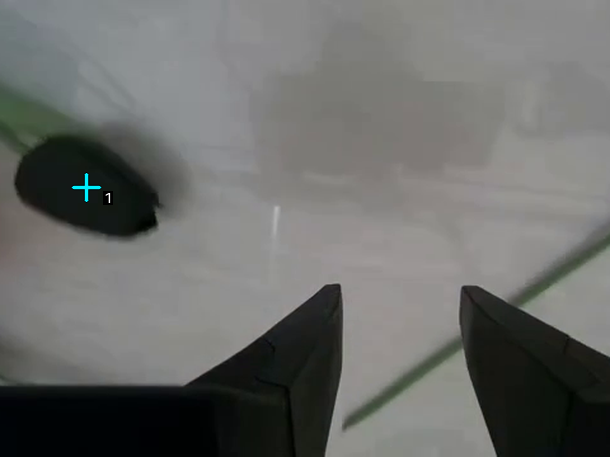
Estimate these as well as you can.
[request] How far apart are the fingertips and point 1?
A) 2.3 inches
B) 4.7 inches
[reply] B)
